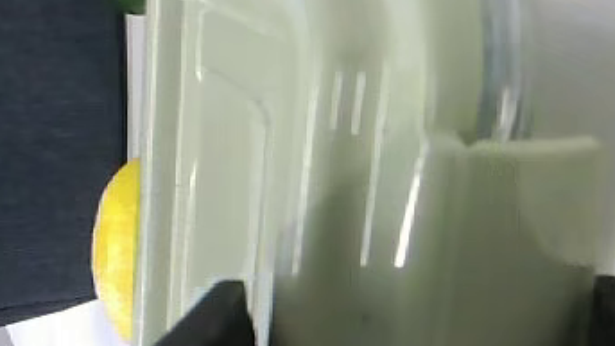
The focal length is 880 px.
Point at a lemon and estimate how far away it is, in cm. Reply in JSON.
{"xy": [115, 232], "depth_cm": 25.6}
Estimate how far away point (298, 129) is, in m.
0.101
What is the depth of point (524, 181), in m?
0.092
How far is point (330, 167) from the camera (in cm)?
9.7
